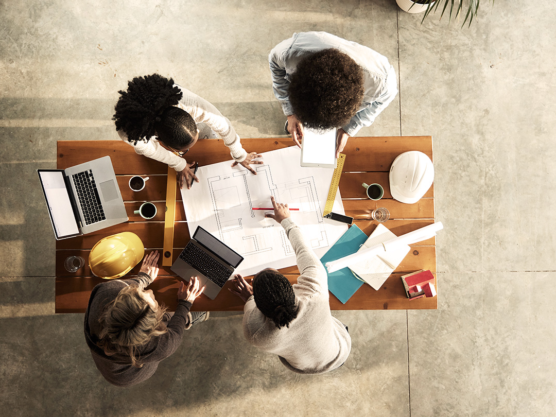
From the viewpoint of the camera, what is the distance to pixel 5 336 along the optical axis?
232 cm

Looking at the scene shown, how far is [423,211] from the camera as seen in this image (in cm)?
177

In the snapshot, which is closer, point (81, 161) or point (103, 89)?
point (81, 161)

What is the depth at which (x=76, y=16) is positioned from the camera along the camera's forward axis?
249cm

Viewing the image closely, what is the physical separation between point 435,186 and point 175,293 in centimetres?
194

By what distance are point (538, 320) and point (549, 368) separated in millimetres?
320

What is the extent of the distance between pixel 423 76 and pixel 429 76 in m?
0.04

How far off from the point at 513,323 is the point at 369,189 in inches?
65.7

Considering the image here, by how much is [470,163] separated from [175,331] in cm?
228

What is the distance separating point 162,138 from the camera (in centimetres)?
139

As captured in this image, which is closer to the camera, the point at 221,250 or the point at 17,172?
the point at 221,250

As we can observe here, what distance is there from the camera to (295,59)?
1.50 metres

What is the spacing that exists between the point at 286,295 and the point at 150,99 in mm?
936

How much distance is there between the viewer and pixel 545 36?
2724 mm

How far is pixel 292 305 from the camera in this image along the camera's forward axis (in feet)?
4.64

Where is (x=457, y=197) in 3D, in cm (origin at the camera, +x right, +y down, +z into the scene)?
(126, -8, 261)

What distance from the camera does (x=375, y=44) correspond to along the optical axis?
2.63 meters

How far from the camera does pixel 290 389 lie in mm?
2398

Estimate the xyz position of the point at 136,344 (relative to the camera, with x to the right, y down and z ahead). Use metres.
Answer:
(-0.55, 0.53, 1.33)

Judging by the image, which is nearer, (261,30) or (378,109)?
(378,109)

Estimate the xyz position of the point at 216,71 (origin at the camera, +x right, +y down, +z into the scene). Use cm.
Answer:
(-45, -100, 255)
